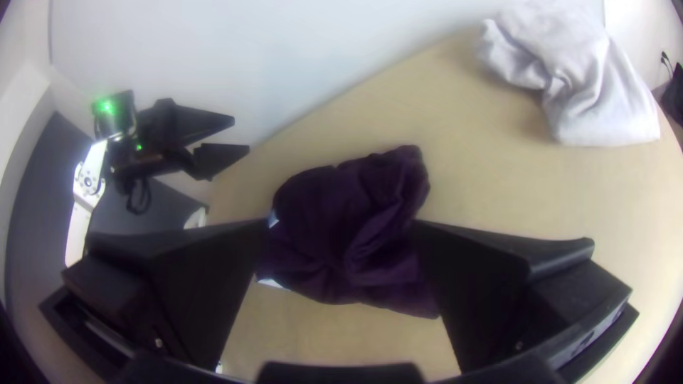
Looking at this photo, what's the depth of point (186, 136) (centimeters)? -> 24.3 cm
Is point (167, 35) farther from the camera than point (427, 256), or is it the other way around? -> point (167, 35)
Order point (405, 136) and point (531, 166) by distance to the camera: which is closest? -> point (531, 166)
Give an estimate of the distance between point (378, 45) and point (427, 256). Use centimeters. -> 58.2 cm
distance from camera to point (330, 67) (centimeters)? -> 63.0 cm
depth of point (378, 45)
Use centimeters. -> 56.3 cm
